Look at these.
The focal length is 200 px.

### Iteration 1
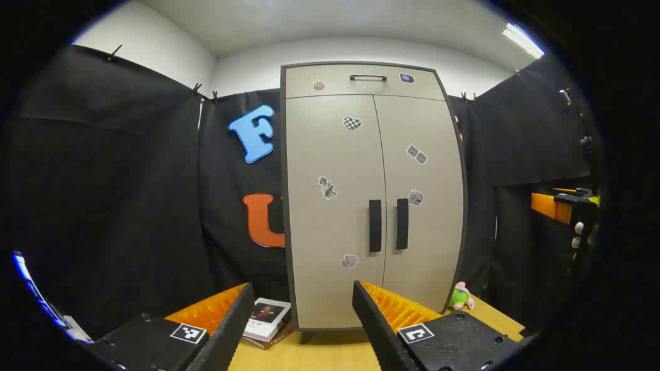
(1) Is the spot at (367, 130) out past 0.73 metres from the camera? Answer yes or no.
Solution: No
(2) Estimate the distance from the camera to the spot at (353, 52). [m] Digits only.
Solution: 1.329
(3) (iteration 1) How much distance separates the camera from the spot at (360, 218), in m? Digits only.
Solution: 0.510

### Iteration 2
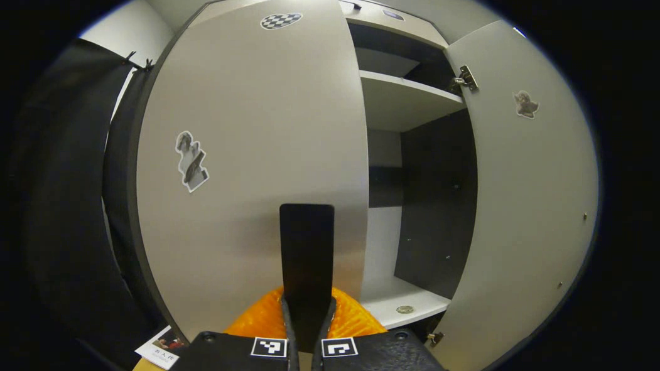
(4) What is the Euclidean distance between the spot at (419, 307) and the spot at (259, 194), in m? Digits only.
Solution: 0.360
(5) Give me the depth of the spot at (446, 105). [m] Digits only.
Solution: 0.282
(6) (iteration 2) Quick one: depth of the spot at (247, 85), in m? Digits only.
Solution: 0.166
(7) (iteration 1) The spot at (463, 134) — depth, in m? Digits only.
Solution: 0.943
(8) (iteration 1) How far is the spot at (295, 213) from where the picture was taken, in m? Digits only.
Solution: 0.503
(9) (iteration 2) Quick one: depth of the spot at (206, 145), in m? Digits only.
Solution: 0.154
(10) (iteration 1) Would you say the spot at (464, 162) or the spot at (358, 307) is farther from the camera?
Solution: spot at (464, 162)
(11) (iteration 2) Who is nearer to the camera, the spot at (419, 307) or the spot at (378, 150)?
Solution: spot at (419, 307)
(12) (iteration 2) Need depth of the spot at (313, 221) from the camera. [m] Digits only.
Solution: 0.113
